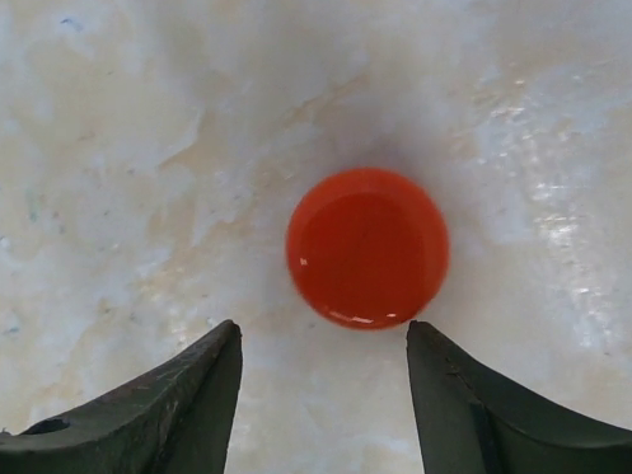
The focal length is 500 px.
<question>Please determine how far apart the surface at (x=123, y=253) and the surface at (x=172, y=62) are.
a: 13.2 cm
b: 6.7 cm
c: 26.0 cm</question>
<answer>b</answer>
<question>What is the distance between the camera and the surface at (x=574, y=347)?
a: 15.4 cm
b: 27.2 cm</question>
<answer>a</answer>
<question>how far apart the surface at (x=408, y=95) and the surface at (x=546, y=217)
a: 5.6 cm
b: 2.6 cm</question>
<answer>a</answer>
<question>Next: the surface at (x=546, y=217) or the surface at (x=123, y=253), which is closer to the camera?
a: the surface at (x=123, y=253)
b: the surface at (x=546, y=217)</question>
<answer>b</answer>
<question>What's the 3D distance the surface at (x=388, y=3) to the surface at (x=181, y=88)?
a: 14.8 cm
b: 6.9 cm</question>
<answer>b</answer>
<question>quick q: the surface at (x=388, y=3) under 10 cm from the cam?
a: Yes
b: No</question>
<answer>b</answer>
